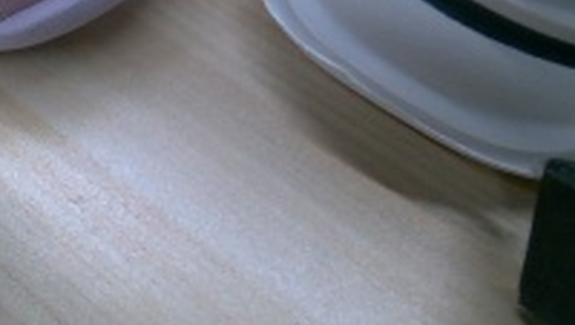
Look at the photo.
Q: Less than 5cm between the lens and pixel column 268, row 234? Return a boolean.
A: false
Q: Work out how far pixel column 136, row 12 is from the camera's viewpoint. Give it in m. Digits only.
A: 0.117
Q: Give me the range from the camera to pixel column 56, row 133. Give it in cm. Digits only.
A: 10.4
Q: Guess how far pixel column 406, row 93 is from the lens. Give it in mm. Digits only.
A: 98
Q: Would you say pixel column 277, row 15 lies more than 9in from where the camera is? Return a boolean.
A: false
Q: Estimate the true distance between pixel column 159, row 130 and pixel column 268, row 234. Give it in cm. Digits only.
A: 2.6
